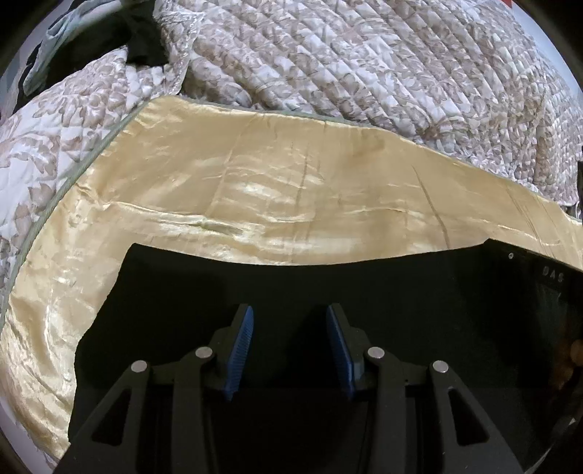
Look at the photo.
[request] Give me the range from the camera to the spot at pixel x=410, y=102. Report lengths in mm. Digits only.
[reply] 279
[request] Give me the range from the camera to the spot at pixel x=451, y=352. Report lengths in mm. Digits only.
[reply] 103
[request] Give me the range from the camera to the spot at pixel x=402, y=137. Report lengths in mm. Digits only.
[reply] 296
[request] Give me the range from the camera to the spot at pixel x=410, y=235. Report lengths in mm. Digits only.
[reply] 168
